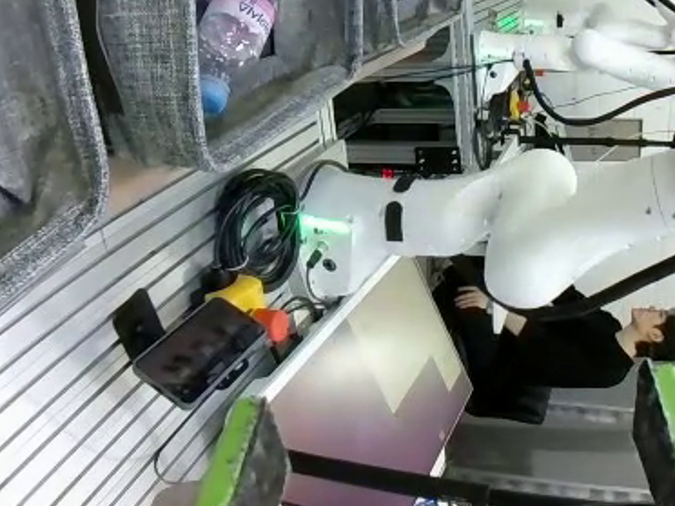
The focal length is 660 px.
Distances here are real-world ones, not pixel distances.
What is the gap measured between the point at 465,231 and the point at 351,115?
1.28 meters

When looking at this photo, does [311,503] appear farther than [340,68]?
Yes

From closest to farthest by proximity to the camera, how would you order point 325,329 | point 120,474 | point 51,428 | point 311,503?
1. point 51,428
2. point 120,474
3. point 311,503
4. point 325,329

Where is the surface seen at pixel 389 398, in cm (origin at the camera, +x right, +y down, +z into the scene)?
(8.4, 24.6, 108.9)

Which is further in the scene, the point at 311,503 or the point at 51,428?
the point at 311,503

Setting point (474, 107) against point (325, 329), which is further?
point (474, 107)

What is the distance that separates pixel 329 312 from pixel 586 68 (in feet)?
4.22

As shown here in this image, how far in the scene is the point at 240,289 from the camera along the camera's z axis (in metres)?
0.77

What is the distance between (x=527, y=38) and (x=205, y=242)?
1394 millimetres

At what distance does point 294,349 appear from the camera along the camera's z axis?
0.94 m

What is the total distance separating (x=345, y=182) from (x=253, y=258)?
7.62 inches

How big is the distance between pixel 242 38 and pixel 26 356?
0.34 metres

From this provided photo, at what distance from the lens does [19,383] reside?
20.97 inches

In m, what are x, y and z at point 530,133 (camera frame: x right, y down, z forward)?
(0.723, -0.452, 2.367)

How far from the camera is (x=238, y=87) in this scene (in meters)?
0.55

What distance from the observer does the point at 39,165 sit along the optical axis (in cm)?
34.8

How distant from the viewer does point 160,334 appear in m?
0.72

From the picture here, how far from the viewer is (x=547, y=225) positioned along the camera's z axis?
768 mm

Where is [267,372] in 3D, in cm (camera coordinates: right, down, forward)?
(-10.2, 17.1, 92.8)

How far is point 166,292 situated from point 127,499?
236 millimetres

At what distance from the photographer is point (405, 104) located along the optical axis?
2.15 meters

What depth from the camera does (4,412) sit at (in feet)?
1.69

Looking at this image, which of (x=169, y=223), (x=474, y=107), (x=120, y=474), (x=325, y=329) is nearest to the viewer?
(x=120, y=474)
